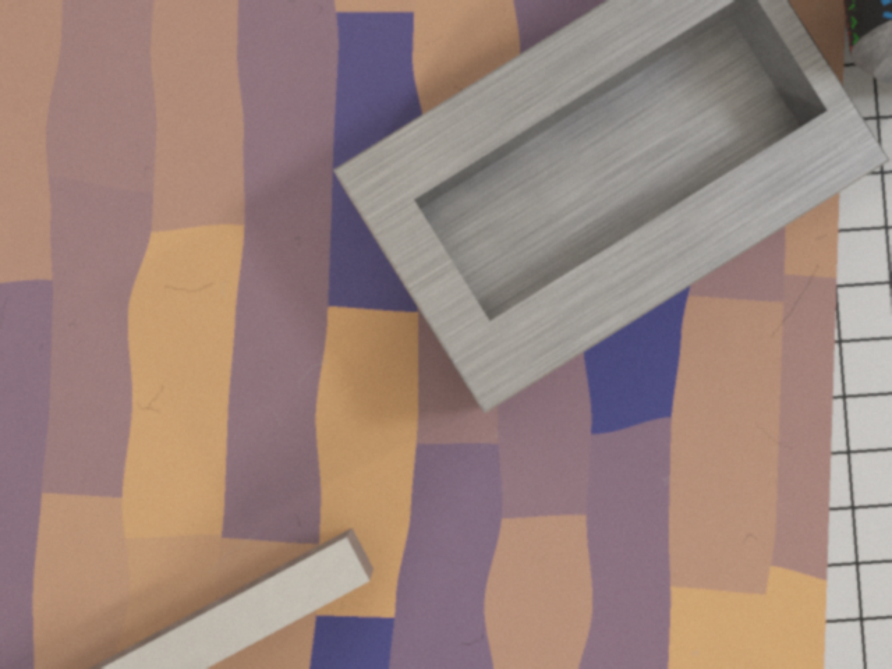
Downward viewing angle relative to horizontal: 89°
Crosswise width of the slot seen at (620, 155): 3 cm
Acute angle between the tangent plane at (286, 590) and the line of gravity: 90°
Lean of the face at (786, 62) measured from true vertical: 0°
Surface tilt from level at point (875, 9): 80°
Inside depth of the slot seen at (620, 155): 2 cm
